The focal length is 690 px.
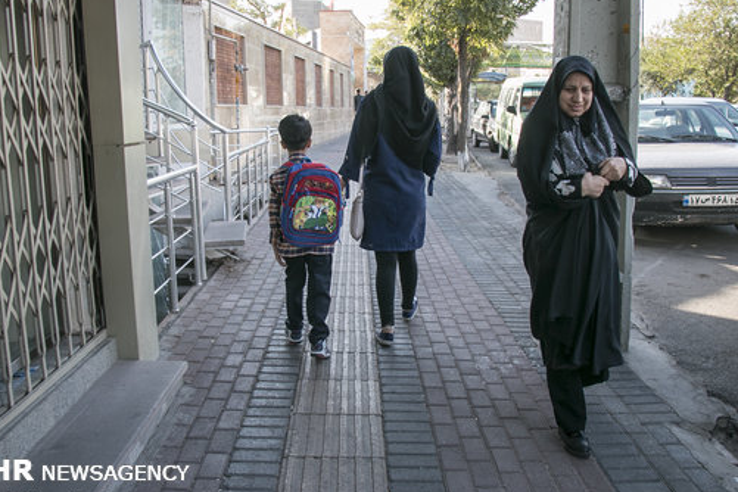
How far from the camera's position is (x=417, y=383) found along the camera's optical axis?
4.17 metres

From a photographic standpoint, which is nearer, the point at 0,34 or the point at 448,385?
the point at 0,34

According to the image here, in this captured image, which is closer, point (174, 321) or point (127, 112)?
point (127, 112)

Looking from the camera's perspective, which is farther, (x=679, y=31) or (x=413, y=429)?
(x=679, y=31)

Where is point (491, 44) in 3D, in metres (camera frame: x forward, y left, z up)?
(17.54, -3.11, 5.12)

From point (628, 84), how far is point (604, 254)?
1685 millimetres

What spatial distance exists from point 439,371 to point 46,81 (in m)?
2.75

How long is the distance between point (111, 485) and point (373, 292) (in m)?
3.41

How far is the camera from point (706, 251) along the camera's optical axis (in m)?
8.27

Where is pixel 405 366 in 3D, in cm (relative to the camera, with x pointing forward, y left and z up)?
(443, -24, -77)

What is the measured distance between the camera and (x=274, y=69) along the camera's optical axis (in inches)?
773

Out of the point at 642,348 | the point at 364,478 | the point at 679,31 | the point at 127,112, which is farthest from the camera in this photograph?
the point at 679,31

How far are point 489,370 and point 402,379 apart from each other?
580 millimetres

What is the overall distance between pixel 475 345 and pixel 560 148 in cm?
196

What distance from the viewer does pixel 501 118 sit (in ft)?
67.2

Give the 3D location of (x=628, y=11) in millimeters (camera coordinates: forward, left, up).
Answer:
(4365, -1644, 1491)

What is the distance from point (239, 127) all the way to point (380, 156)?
11541 millimetres

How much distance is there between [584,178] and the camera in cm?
316

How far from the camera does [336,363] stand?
4449mm

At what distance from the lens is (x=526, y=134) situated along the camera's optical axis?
3.29 metres

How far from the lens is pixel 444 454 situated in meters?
3.36

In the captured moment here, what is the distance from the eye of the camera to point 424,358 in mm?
4569

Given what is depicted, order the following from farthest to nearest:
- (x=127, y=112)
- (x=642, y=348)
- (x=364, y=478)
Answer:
1. (x=642, y=348)
2. (x=127, y=112)
3. (x=364, y=478)
